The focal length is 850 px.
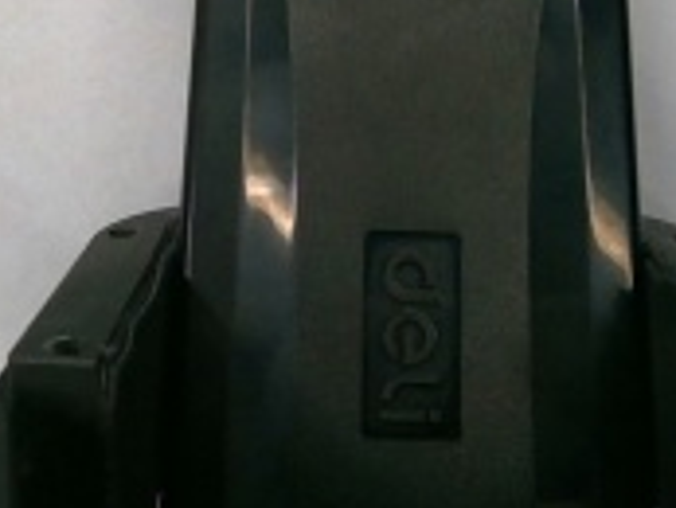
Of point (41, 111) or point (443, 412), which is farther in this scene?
point (41, 111)

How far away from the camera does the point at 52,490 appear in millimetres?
65

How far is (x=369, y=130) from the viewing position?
0.264 feet

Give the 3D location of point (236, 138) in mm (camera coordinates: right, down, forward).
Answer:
(-10, -11, 80)

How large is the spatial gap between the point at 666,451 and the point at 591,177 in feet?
0.084

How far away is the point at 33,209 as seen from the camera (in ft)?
0.386

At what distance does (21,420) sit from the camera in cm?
6.3

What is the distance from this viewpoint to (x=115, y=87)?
12.1 centimetres

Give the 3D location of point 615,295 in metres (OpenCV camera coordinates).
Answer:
(0.026, 0.004, 0.080)

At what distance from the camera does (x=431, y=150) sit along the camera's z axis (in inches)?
3.17

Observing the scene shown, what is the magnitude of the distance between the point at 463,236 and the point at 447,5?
0.023 meters

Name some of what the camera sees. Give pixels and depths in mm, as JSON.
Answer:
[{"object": "black eraser", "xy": [400, 130], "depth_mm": 81}]

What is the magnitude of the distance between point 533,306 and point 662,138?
0.056 m

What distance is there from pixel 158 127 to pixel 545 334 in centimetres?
6.6

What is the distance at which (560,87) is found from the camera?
8.2cm

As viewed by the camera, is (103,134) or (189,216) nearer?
(189,216)

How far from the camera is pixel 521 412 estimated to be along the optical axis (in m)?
0.078
